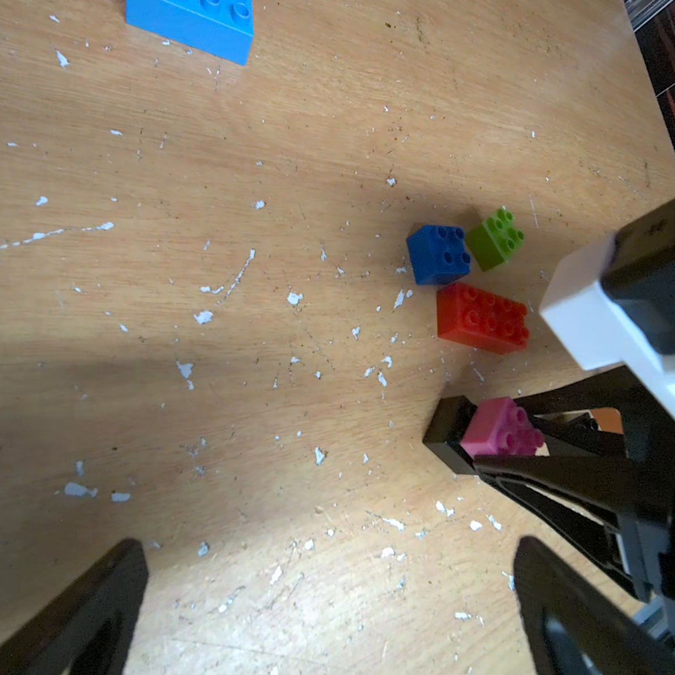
Tell me whether the lego at pixel (478, 319) needs to go down or up in the image to reach the pink brick at pixel (501, 434). down
In this image, which way should the gripper move vertically to get closer to the blue brick at pixel (437, 251)? Answer up or down. up
which direction does the pink brick at pixel (501, 434) have to move sideways to be centered in the pic? left
Looking at this photo, which direction (right or left) should the gripper shift to line up with the lego at pixel (478, 319)? right
